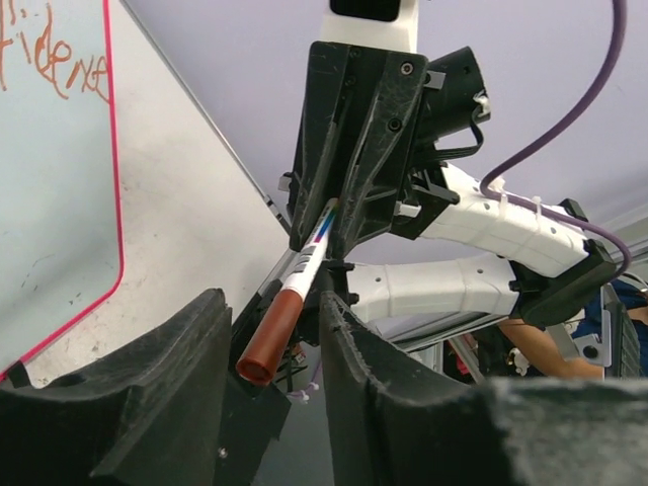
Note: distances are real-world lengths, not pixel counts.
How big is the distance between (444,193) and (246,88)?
516 mm

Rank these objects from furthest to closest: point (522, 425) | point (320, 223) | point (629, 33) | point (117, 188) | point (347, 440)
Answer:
point (629, 33) > point (117, 188) > point (320, 223) > point (347, 440) > point (522, 425)

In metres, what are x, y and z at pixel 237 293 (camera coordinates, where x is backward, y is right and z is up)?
(-0.597, -0.120, -0.069)

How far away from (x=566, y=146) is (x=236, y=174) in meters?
0.523

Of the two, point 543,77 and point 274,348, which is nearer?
point 274,348

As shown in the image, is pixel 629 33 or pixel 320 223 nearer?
pixel 320 223

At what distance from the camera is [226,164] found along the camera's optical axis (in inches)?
28.32

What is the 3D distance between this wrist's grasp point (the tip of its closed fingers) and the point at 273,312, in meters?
0.006

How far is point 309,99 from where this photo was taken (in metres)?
0.244

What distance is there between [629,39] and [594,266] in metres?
0.375

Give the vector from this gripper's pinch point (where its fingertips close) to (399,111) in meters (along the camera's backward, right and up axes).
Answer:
(-0.092, 0.058, 0.089)

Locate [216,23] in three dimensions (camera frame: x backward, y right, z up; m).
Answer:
(-0.741, -0.186, 0.377)

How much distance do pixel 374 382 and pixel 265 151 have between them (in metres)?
0.778

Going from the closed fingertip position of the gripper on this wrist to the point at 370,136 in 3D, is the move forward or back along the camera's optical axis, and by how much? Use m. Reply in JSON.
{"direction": "forward", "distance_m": 0.086}

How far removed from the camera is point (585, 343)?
566mm

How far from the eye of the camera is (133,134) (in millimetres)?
565

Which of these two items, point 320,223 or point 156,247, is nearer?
point 320,223

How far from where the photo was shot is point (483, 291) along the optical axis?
514 mm

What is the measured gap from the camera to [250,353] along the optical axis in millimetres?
133

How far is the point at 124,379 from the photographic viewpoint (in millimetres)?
70

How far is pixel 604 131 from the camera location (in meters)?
0.685

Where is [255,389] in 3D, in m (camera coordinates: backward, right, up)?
(-0.537, -0.086, -0.182)

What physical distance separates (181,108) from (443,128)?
1.589 ft

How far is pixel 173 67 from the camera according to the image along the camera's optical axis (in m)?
0.743

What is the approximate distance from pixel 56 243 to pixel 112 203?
77mm

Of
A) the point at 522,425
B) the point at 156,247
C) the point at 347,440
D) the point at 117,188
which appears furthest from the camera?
the point at 156,247

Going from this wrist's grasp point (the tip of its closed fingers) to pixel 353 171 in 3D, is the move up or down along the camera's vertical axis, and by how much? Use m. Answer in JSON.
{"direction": "up", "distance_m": 0.055}
